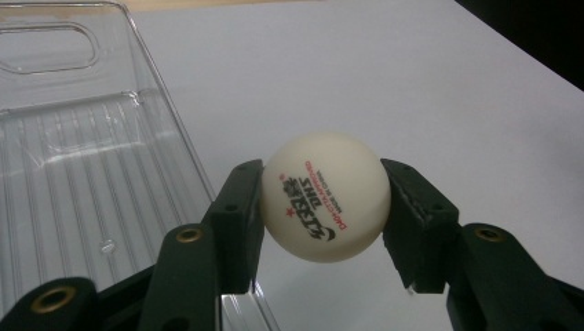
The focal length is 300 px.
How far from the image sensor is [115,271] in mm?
165

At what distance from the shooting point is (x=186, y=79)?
0.26 metres

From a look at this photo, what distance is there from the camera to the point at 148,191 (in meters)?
0.20

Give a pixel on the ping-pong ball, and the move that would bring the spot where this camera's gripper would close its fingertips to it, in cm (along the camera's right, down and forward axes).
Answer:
[325, 195], offset (-0.2, -0.1, -4.5)

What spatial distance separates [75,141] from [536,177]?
410mm

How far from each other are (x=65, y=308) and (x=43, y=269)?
0.14 meters

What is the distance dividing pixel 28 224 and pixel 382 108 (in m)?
0.29

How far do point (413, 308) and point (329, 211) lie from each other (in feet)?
0.54

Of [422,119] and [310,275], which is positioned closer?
[310,275]

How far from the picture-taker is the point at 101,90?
8.95 inches

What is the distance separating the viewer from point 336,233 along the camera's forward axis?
2.70 inches

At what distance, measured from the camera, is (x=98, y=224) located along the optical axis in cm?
17.7

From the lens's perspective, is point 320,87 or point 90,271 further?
point 320,87

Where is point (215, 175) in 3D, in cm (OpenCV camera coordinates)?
(-5.5, 0.7, 21.5)

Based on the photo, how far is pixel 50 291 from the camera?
0.06 metres

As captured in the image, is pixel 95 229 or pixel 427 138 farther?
pixel 427 138

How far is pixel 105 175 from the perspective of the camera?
19.5cm

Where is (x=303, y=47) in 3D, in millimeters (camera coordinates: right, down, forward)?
(13, -133, 335)
